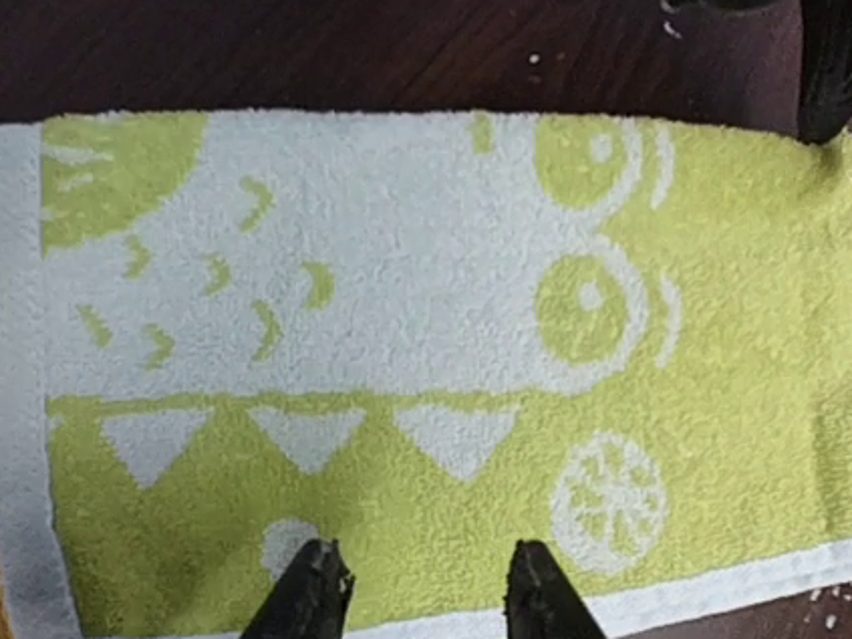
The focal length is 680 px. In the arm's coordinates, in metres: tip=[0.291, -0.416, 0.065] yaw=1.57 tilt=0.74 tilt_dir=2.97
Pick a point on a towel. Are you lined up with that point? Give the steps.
Towel: pixel (428, 341)
Where the gripper would land if lowered straight down: (390, 529)
Offset right in the image ≈ 0.008 m
Offset up in the image ≈ 0.041 m
Image right, in the arm's axes = (cos(yaw), sin(yaw)) = (cos(1.57), sin(1.57)) = (0.001, 1.000)
Image up, in the arm's axes = (-sin(yaw), cos(yaw)) = (-1.000, 0.001)
Move = offset right × image right + offset up × image up = 0.008 × (0.001, 1.000) + 0.041 × (-1.000, 0.001) = (-0.041, 0.008) m
Target = tip + move = (0.291, -0.416) + (-0.041, 0.008) = (0.250, -0.408) m
Length of the move = √((-0.041)² + 0.008²) = 0.042 m
Lined up (within 0.02 m)? 0.042 ≥ 0.02, so no
